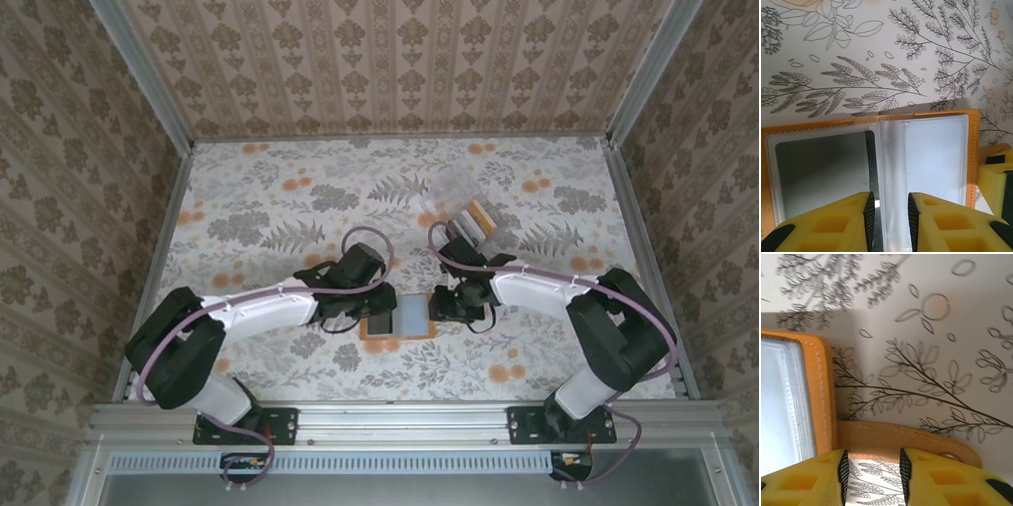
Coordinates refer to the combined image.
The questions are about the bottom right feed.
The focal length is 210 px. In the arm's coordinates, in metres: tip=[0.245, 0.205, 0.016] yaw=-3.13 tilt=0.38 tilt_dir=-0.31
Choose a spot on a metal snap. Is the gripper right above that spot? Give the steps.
Metal snap: pixel (944, 454)
Where the gripper would land: (876, 455)
Gap right in the picture ≈ 0.030 m
Gap up in the picture ≈ 0.008 m
Picture right, in the arm's axes = (cos(yaw), sin(yaw)) = (cos(-3.13), sin(-3.13)) = (-1.000, -0.012)
Picture up, in the arm's axes = (-sin(yaw), cos(yaw)) = (0.012, -1.000)
Move = gap right × picture right + gap up × picture up = 0.030 × (-1.000, -0.012) + 0.008 × (0.012, -1.000) = (-0.030, -0.008) m
Goal = tip + move = (0.245, 0.205) + (-0.030, -0.008) = (0.215, 0.197) m
Distance to move = √((-0.030)² + (-0.008)²) = 0.031 m
Lined up (within 0.02 m)? 0.031 ≥ 0.02, so no
